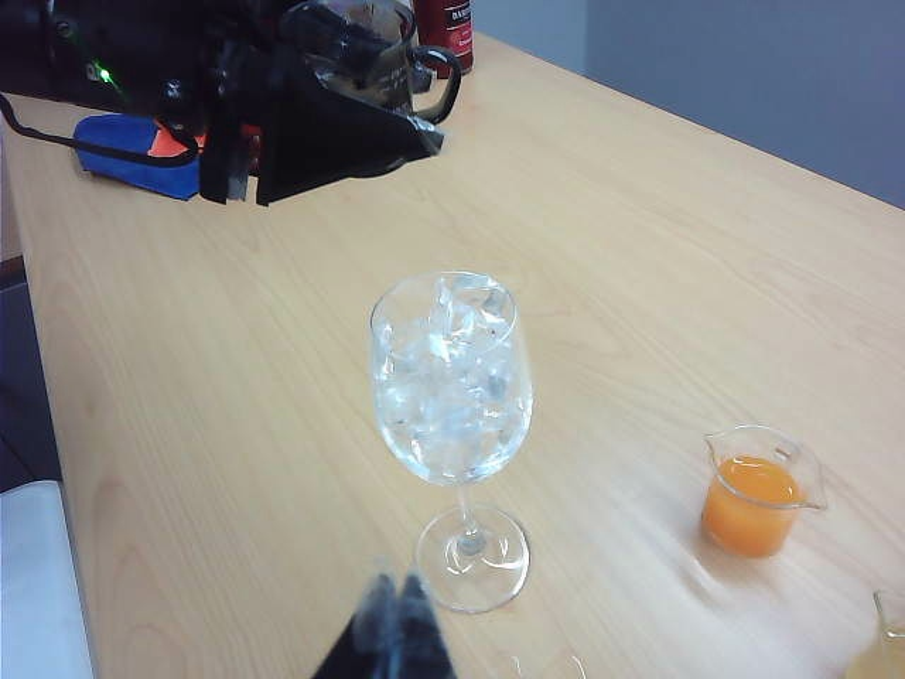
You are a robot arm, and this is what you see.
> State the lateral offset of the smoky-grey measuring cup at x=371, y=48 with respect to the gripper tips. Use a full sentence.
The left/right gap between the gripper fingers and the smoky-grey measuring cup at x=371, y=48 measures 3.6 centimetres left.
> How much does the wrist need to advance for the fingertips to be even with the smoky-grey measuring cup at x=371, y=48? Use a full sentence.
The gripper's remaining advance to be level with the smoky-grey measuring cup at x=371, y=48 is 25.1 centimetres.
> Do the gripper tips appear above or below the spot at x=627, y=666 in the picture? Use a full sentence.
In the picture, the gripper tips are above the spot at x=627, y=666.
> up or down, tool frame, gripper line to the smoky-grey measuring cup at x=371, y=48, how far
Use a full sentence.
The TCP, moving up or down in the tool frame to center on the smoky-grey measuring cup at x=371, y=48, needs to go 4.1 centimetres up.
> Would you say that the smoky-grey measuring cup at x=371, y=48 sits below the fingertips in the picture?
No.
